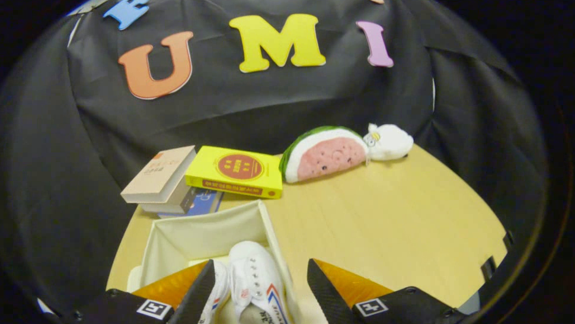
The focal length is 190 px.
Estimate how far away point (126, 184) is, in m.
0.762
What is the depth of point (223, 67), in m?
0.596
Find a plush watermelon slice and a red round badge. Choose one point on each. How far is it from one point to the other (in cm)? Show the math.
Plush watermelon slice: at (329, 150), depth ~ 51.3 cm
Red round badge: at (239, 166), depth ~ 54.6 cm
Gap across the image ~ 25.9 cm
Depth gap = 54.6 - 51.3 = 3.3 cm
Distance = sqrt(gap across the image**2 + depth gap**2) = sqrt(25.9**2 + 3.3**2) = 26.1 cm
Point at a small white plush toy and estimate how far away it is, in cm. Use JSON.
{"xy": [387, 139], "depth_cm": 53.7}
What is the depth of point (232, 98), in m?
0.672
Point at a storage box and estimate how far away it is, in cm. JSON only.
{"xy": [192, 239], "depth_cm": 30.3}
